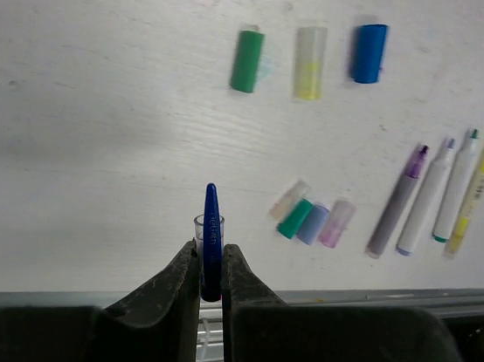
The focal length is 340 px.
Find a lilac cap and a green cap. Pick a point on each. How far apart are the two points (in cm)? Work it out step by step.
Lilac cap: at (343, 209), depth ≈ 27.3 cm
Green cap: at (293, 221), depth ≈ 25.5 cm
Difference in the image plane ≈ 4.5 cm
Depth difference = 27.3 - 25.5 = 1.8 cm
Total distance = sqrt(difference in the image plane^2 + depth difference^2) = sqrt(4.5^2 + 1.8^2) = 4.8 cm
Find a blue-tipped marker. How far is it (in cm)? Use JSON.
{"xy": [210, 285], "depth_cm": 12.1}
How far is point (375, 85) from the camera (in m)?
0.22
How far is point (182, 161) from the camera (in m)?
0.21
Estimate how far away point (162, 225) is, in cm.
23.1
